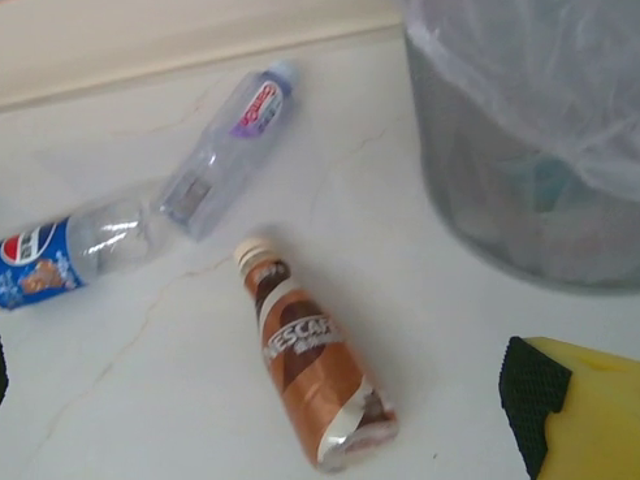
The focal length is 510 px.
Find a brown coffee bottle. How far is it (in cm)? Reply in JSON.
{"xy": [314, 363], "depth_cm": 30.2}
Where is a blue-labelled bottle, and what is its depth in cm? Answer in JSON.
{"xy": [40, 262], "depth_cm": 41.4}
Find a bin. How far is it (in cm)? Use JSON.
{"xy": [535, 161], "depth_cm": 23.9}
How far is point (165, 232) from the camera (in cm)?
45.7
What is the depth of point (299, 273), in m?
0.40
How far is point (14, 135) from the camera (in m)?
0.59
